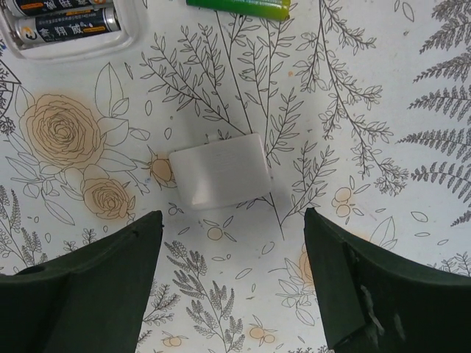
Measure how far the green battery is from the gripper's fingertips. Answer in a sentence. The gap is 3.7 inches.
